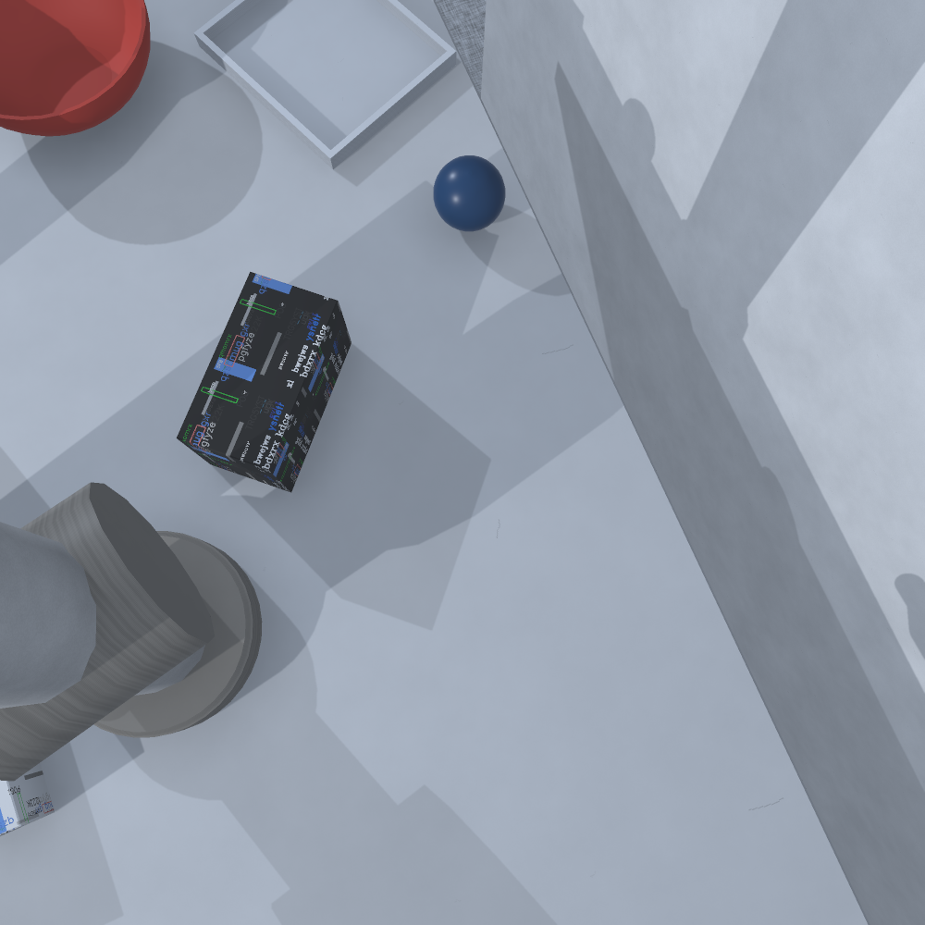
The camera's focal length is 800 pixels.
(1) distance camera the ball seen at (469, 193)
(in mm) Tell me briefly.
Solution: Approximately 600 millimetres.
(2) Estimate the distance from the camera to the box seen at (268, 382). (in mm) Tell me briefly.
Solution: Estimated at 536 millimetres.
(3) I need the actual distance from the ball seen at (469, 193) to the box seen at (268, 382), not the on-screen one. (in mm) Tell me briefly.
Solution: Looks like 210 millimetres.
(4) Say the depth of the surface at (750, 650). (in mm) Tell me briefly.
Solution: Close to 999 millimetres.
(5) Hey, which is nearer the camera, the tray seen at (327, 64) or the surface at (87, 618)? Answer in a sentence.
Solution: It looks like the surface at (87, 618) is nearer.
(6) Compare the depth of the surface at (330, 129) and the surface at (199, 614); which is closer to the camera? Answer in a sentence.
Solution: I'd say the surface at (199, 614).
